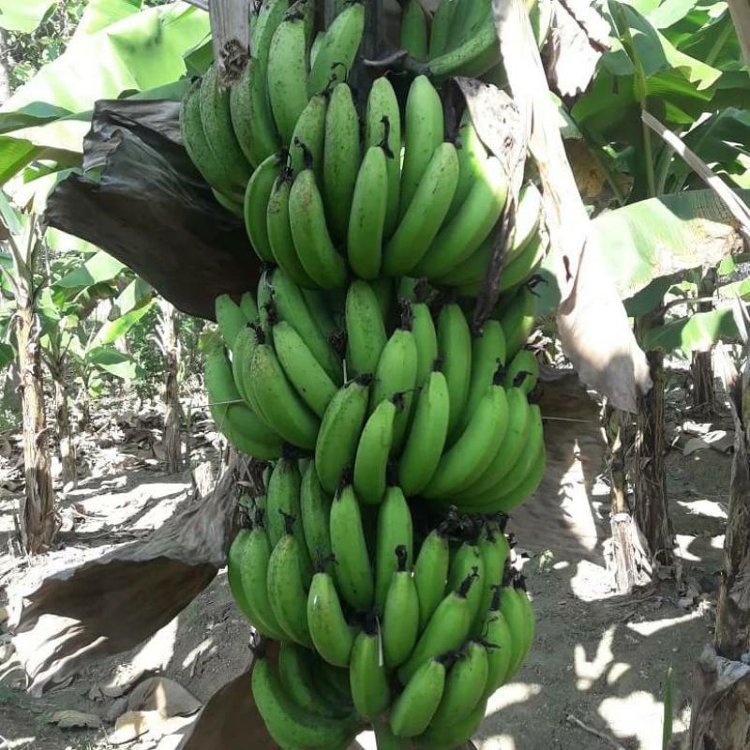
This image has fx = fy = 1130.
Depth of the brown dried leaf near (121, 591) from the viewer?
Roughly 1.45 m.
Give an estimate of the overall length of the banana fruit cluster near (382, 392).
0.38 m, roughly.
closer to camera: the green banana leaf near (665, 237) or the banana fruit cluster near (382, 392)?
The nearer one is the banana fruit cluster.
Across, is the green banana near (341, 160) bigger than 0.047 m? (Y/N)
N.
